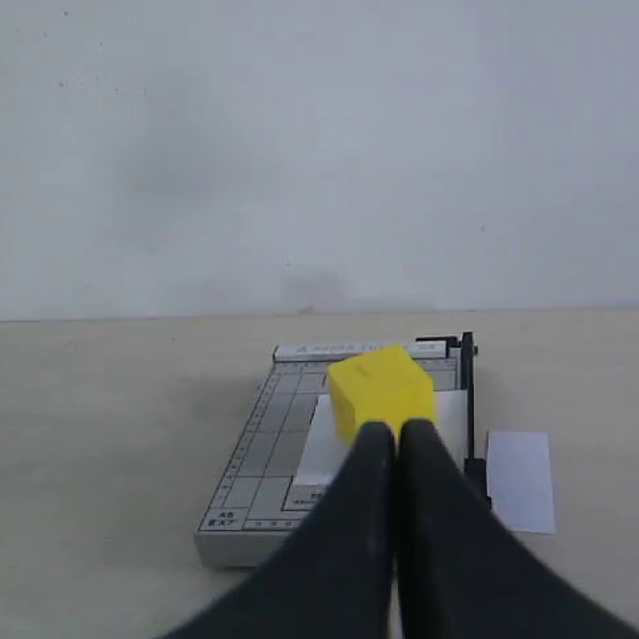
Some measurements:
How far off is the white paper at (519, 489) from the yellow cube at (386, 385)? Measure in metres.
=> about 0.134 m
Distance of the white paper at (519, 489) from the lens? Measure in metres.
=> about 0.496 m
